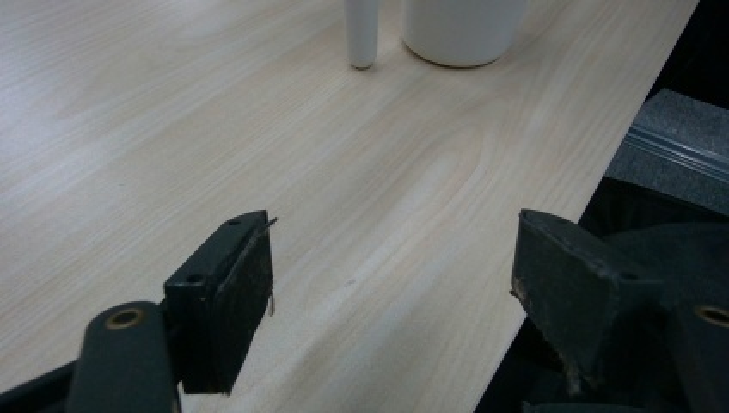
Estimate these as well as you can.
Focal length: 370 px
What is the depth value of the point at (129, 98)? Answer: 21.0 cm.
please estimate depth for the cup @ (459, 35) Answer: 20.9 cm.
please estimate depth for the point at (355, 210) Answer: 16.4 cm.
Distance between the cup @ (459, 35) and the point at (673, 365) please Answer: 19.3 cm.
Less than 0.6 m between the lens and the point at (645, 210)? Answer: Yes.
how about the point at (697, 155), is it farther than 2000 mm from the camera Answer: No.
